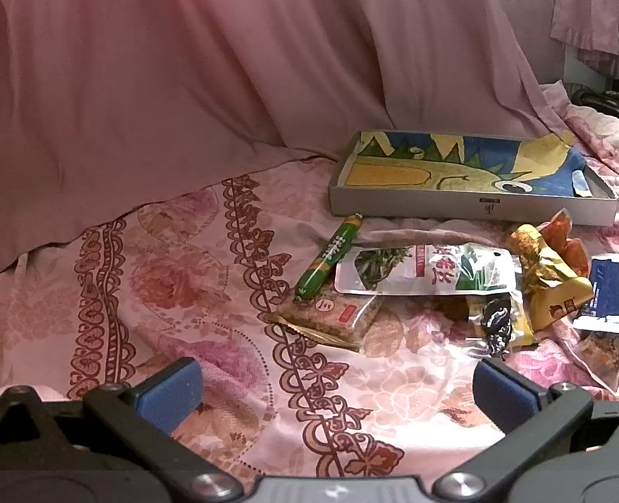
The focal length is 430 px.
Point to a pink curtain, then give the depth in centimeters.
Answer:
(163,33), 56.0 centimeters

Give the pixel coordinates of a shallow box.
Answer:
[466, 205]

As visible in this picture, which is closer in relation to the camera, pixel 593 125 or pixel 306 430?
pixel 306 430

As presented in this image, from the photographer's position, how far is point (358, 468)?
22.1cm

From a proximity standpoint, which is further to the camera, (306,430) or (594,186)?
(594,186)

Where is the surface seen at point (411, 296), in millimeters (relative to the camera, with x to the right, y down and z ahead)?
(91, 41, 375)

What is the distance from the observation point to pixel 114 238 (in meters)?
0.46

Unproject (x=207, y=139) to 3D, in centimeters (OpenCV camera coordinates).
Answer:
(-16.0, -17.4, 63.8)

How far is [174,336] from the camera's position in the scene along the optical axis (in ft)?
1.09

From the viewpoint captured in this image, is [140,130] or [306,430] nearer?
[306,430]

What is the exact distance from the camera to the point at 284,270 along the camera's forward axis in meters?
0.41

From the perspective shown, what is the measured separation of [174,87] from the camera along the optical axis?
0.61 m

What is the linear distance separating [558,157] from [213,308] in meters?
0.56

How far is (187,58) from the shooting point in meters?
0.59

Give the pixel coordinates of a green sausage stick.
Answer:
(330, 258)

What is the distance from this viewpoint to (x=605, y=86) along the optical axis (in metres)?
0.89

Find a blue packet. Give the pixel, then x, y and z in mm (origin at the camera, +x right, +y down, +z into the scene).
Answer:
(606,288), at (274, 34, 323)

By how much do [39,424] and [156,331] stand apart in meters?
0.27

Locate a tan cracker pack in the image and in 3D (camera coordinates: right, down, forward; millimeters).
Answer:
[330,316], at (17, 53, 341)

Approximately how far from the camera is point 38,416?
0.07m

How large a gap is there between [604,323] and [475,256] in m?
0.13

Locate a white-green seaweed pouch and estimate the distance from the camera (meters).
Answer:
(427, 269), 0.355 meters

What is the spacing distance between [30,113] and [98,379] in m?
0.40
